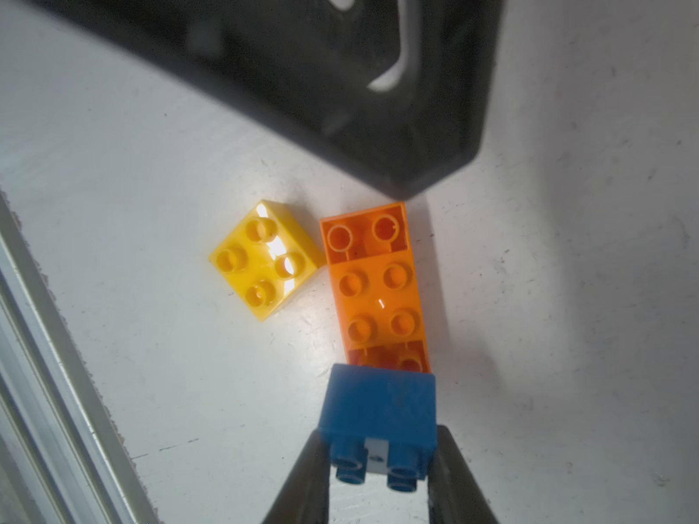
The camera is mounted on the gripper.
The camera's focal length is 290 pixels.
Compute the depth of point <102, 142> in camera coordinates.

approximately 0.129 m

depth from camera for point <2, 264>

approximately 0.142 m

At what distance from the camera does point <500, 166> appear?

approximately 0.112 m

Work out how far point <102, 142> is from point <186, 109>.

approximately 0.042 m

